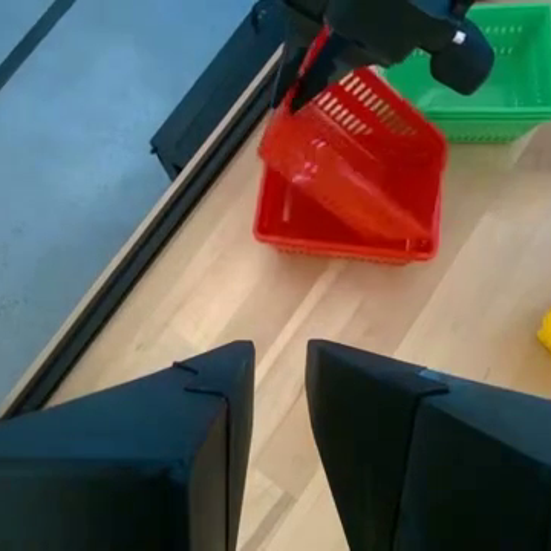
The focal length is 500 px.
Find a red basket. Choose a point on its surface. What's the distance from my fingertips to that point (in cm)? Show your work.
Where the fingertips would meet: pixel (281, 366), depth ≈ 11.0 cm
Red basket: pixel (355, 147), depth ≈ 44.5 cm
Forward = object depth - fingertip depth = 44.5 - 11.0 = 33.5 cm
Right of the fingertips ≈ 9.8 cm
Down from the fingertips ≈ -13.8 cm
Total distance = √(forward² + right² + down²) = √(33.5² + 9.8² + (-13.8)²) = 37.5 cm
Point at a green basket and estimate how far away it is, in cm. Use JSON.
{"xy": [487, 117], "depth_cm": 43.4}
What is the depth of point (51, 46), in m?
1.772
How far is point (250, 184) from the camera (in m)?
0.518
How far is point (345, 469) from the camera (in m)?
0.084
